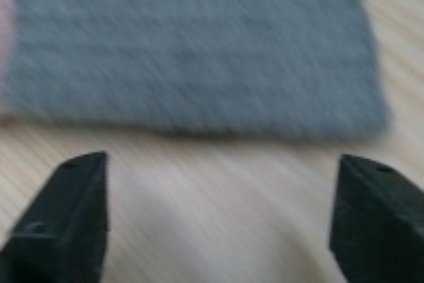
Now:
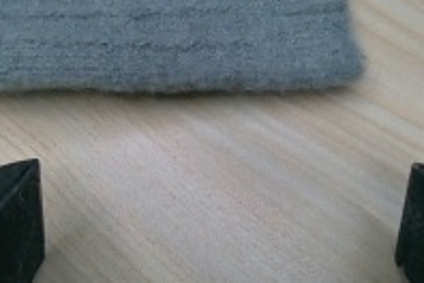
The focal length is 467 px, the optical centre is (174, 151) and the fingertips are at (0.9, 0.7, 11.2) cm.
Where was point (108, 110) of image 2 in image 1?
[148, 146]
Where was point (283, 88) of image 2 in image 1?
[314, 138]
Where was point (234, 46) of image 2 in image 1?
[270, 92]
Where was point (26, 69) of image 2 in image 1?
[74, 101]
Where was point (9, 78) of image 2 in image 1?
[57, 109]
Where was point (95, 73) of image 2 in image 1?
[139, 111]
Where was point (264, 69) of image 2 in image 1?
[297, 117]
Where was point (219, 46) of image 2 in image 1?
[256, 91]
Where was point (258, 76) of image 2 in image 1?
[291, 123]
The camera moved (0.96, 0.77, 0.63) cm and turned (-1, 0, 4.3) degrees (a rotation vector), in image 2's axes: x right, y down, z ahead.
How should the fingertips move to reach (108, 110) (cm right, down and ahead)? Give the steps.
Same point in image 1: (148, 146)
Lens distortion: small
Without the rotation = (148, 146) rotated by (1, 0, -4.3) degrees = (147, 140)
Parallax in x = 147 - 108 = 39 px
Pixels from centre = 147 - 174 = -27 px
Depth = (focal length * move right - pixels from centre * move ahead) / parallax = (467 * 0.96 - (-27) * 0.63) / 39 = (448.32 - (-17.01)) / 39 = 465.33 / 39 = 11.9 cm
Right of the camera = (x - centre x) * depth / focal length = (108 - 174) * 11.9 / 467 = -1.7 cm
Down from the camera = (y - centre y) * depth / focal length = (110 - 151) * 11.9 / 467 = -1.0 cm
From the fingertips = (right, down, depth) - fingertips = (-1.7, -1.0, 11.9) - (0.9, 0.7, 11.2) = (-2.6, -1.7, 0.7) cm
Between the fingers? maybe
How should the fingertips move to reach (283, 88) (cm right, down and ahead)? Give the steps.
Same point in image 1: (314, 138)
Lens distortion: small
Without the rotation = (314, 138) rotated by (1, 0, -4.3) degrees = (312, 119)
Parallax in y = 119 - 88 = 31 px
Pixels from centre = 119 - 151 = -32 px
Depth = (focal length * move down - pixels from centre * move ahead) / parallax = (467 * 0.77 - (-32) * 0.63) / 31 = (359.59 - (-20.16)) / 31 = 379.75 / 31 = 12.2 cm
Right of the camera = (x - centre x) * depth / focal length = (283 - 174) * 12.2 / 467 = 2.8 cm
Down from the camera = (y - centre y) * depth / focal length = (88 - 151) * 12.2 / 467 = -1.6 cm
From the fingertips = (right, down, depth) - fingertips = (2.8, -1.6, 12.2) - (0.9, 0.7, 11.2) = (1.9, -2.3, 1.0) cm
Between the fingers? no
